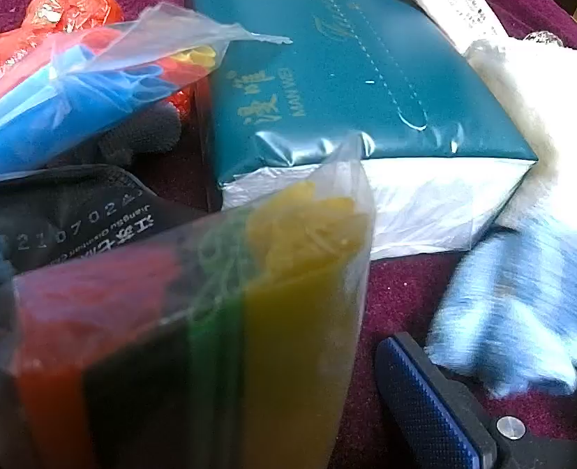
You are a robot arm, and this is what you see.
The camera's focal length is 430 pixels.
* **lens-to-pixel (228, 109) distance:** 9 centimetres
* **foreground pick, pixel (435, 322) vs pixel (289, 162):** pixel (289, 162)
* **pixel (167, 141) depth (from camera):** 14 centimetres
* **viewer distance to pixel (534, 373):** 9 centimetres
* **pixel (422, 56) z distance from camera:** 11 centimetres
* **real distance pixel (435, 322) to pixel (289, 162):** 7 centimetres
